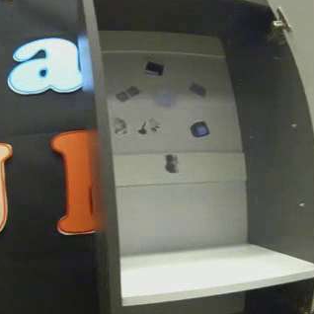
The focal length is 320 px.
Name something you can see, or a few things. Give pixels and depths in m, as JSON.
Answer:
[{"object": "grey cabinet", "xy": [107, 169], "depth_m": 0.422}]

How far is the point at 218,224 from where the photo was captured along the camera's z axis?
790 millimetres

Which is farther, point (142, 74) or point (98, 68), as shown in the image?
point (142, 74)

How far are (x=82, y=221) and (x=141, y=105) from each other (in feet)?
1.352

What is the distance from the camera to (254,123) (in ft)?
2.559

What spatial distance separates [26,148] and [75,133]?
6.20 inches

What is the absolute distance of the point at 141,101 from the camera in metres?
0.811

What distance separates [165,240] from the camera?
0.749 meters

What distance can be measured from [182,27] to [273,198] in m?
0.549

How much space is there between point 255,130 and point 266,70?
175mm

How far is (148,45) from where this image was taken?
2.786ft

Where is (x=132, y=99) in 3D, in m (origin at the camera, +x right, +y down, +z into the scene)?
(-0.055, -0.170, 0.806)

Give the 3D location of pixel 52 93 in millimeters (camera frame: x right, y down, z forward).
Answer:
(-315, -242, 958)

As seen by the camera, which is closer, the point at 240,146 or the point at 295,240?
the point at 295,240

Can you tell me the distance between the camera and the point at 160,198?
2.505 ft

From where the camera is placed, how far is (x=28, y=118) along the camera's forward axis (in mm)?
919

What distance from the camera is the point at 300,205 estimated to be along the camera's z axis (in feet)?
1.963

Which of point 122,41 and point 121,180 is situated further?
point 122,41
